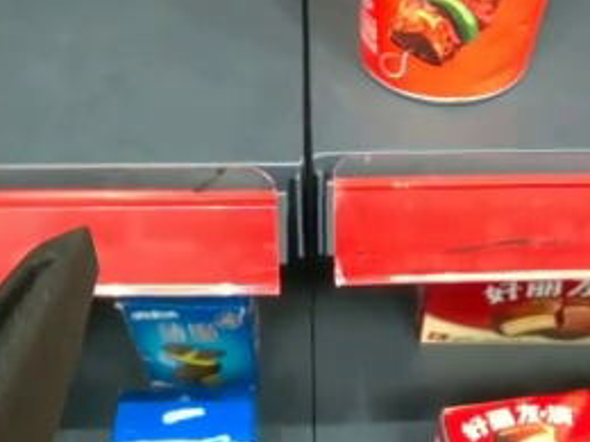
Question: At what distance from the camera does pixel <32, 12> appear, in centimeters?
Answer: 33.7cm.

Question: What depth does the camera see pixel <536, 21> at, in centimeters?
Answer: 29.7cm.

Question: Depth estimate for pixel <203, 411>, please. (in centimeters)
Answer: 53.1cm.

